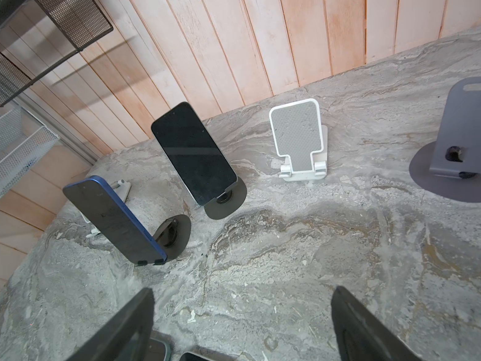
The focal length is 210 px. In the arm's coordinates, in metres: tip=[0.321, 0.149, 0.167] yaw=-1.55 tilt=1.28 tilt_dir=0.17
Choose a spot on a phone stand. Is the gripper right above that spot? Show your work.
Phone stand: pixel (300, 133)
Where the gripper would land: (309, 347)
Error right in the image ≈ 0.051 m (as if seen from straight overhead; perspective puts the point's pixel left of the landing spot)
Error up in the image ≈ 0.208 m
Image right, in the arm's axes = (cos(yaw), sin(yaw)) = (cos(-1.55), sin(-1.55)) = (0.021, -1.000)
Image up, in the arm's axes = (-sin(yaw), cos(yaw)) = (1.000, 0.021)
Move = error right * image right + error up * image up = 0.051 * (0.021, -1.000) + 0.208 * (1.000, 0.021) = (0.209, -0.047) m
New position = tip + move = (0.321, 0.149) + (0.209, -0.047) = (0.530, 0.102) m
Distance to move = sqrt(0.209^2 + (-0.047)^2) = 0.214 m
Lined up (within 0.02 m)? 0.214 >= 0.02, so no
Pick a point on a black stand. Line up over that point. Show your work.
Black stand: pixel (224, 204)
Where the gripper would land: (309, 347)
Error right in the image ≈ -0.099 m
Error up in the image ≈ 0.191 m
Image right, in the arm's axes = (cos(yaw), sin(yaw)) = (cos(-1.55), sin(-1.55)) = (0.021, -1.000)
Image up, in the arm's axes = (-sin(yaw), cos(yaw)) = (1.000, 0.021)
Move = error right * image right + error up * image up = -0.099 * (0.021, -1.000) + 0.191 * (1.000, 0.021) = (0.189, 0.103) m
New position = tip + move = (0.321, 0.149) + (0.189, 0.103) = (0.510, 0.252) m
Distance to move = sqrt(0.189^2 + 0.103^2) = 0.215 m
Lined up before the move (within 0.02 m)? 0.215 >= 0.02, so no
